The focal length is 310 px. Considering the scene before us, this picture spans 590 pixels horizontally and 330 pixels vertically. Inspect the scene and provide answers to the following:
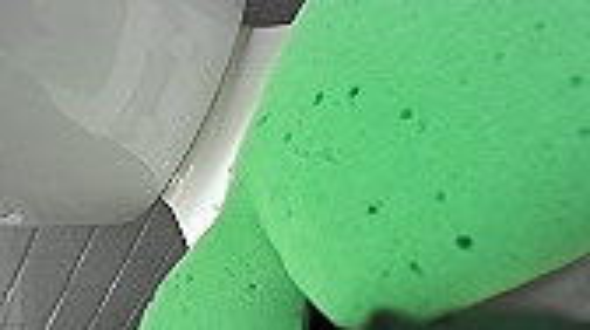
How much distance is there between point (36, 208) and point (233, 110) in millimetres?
213

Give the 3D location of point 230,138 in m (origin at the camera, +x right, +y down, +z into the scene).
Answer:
(-0.055, -0.028, 0.300)

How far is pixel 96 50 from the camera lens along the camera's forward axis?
24.1cm

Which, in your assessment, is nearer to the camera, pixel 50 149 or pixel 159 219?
pixel 50 149

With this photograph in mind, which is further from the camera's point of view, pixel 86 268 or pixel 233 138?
pixel 86 268

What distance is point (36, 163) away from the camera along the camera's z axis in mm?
261

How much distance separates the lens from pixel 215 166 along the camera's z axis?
0.306m

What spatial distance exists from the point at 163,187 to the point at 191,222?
0.178 ft

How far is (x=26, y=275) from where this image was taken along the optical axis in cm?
49.7

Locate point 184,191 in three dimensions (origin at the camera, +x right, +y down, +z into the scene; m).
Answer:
(-0.112, 0.026, 0.337)

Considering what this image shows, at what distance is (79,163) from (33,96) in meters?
0.068

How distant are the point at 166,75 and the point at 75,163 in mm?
115

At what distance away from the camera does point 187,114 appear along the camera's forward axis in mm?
301

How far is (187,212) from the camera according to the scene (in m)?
0.325

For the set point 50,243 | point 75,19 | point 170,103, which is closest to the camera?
point 75,19

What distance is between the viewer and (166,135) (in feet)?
0.988

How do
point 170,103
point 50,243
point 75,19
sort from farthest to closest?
point 50,243
point 170,103
point 75,19

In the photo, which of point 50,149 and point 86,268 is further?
point 86,268

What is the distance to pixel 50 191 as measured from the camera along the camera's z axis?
28.5 cm

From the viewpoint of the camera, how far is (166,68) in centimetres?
27.4

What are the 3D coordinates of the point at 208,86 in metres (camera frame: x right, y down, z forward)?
(-0.075, -0.080, 0.298)

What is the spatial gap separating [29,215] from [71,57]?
6.69 inches

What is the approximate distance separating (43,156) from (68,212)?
79 millimetres
